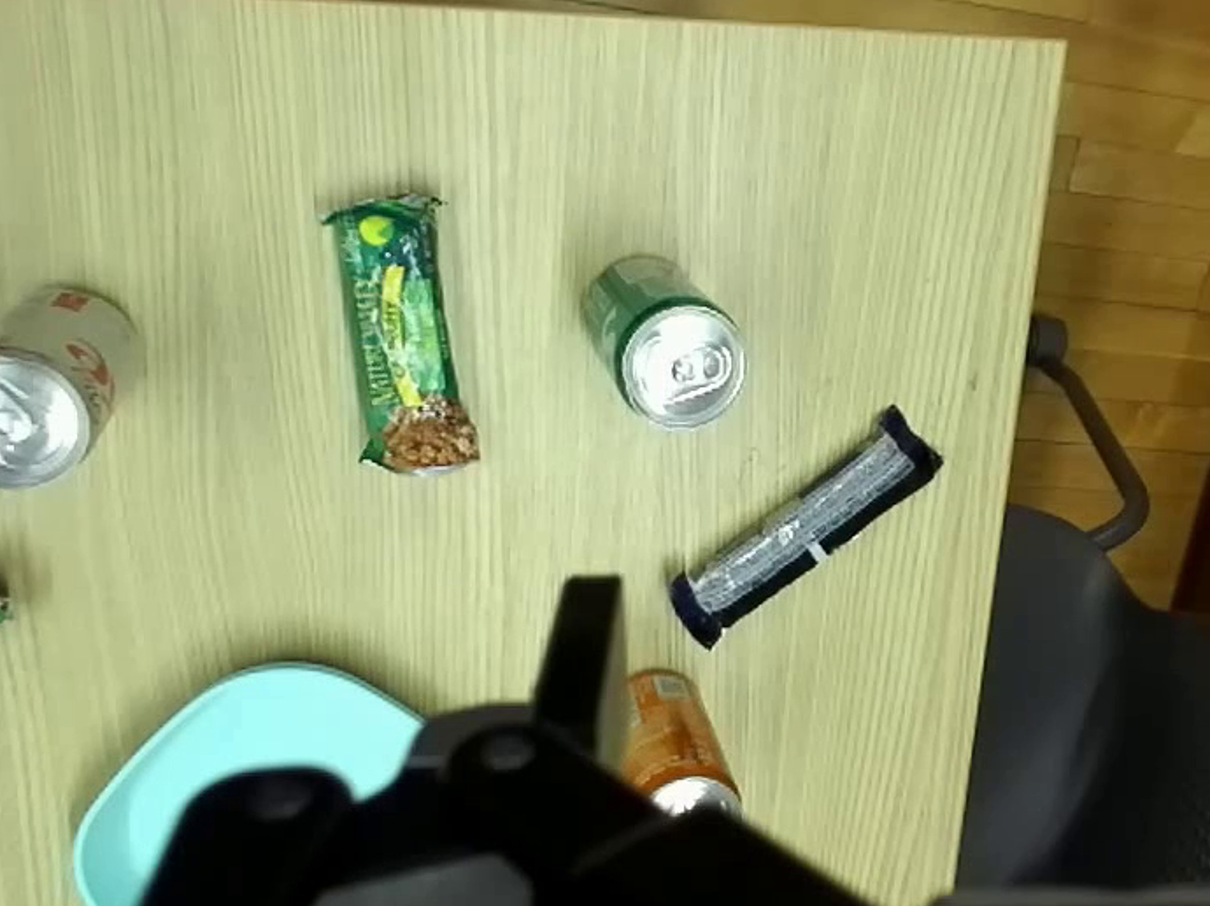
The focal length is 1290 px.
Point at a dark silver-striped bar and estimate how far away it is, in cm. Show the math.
Position in the image: (809, 528)
Opposite edges: (683, 625), (918, 438)
Apparent size = √((918 − 683)² + (625 − 438)²) = 300 px
Physical size ≈ 15.8 cm
Distance from the camera = focal length × physical size / apparent size = 1290 × 15.8 / 300 = 67.9 cm
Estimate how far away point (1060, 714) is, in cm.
109.8
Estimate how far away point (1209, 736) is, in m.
0.98
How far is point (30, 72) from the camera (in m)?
0.53
